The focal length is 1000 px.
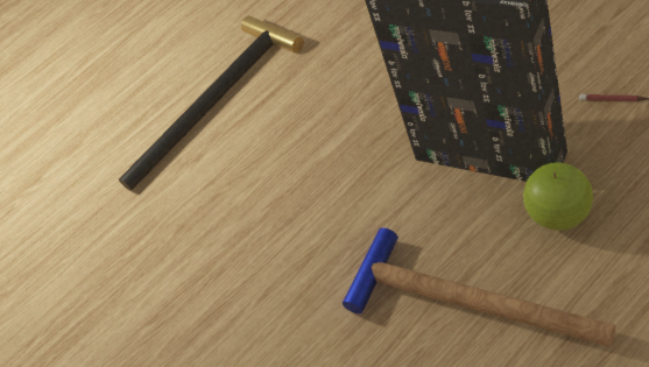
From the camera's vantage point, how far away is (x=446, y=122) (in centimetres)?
123.1

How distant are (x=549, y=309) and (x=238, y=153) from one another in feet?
1.692

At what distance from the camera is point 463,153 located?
49.97 inches

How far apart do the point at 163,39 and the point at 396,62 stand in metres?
0.573

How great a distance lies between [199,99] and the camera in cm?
147.5

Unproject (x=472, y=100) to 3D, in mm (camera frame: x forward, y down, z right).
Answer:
(1173, -97, 174)

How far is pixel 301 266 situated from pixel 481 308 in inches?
9.73

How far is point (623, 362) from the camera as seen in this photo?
42.71 inches

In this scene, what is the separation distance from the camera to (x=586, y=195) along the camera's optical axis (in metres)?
1.160

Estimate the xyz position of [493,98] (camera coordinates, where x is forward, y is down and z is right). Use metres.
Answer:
(1.153, -0.098, 0.196)

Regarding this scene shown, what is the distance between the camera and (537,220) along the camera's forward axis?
1181mm

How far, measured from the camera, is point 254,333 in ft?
4.048

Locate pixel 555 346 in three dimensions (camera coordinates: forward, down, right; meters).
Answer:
(1.118, 0.181, 0.257)

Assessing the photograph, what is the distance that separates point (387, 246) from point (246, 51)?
43.9cm

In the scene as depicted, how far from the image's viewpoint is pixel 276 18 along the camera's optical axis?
1.580 m

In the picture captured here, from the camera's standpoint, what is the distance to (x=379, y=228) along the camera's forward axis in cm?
125.3
